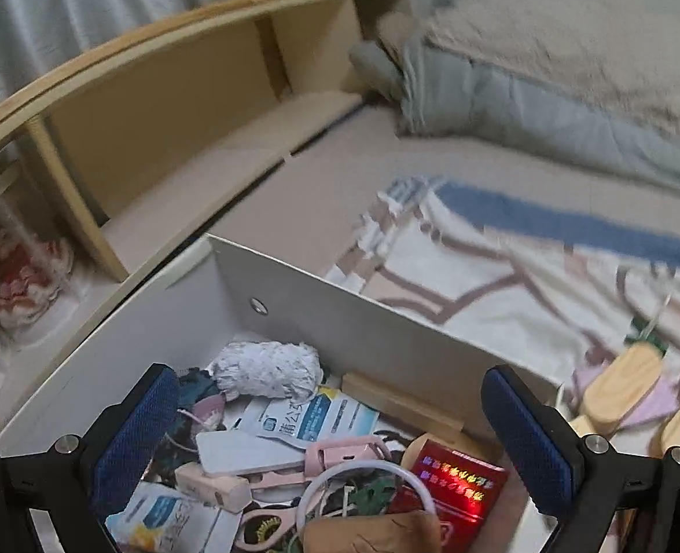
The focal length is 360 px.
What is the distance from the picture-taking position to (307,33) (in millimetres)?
735

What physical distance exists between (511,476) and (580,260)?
0.25m

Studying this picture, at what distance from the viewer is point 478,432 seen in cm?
21.6

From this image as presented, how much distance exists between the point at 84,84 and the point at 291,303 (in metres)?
0.35

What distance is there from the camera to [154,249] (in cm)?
45.0

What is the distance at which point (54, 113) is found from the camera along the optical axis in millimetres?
424

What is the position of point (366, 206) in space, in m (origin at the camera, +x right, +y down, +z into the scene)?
(0.037, -0.096, 0.483)

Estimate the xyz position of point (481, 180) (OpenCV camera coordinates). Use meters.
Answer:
(0.214, -0.143, 0.496)

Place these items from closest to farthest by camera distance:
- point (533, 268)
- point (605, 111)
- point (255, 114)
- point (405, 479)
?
point (405, 479), point (533, 268), point (605, 111), point (255, 114)

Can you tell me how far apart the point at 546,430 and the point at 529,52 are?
2.121 feet

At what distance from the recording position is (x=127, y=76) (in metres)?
0.52

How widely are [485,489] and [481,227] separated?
0.945 feet

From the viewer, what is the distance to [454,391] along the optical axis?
0.682ft

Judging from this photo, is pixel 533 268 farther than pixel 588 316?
Yes

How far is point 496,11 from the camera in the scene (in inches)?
19.74

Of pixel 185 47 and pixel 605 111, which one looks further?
pixel 185 47

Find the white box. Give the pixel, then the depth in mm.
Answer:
(387,323), 206 mm

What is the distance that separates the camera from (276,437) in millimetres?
232
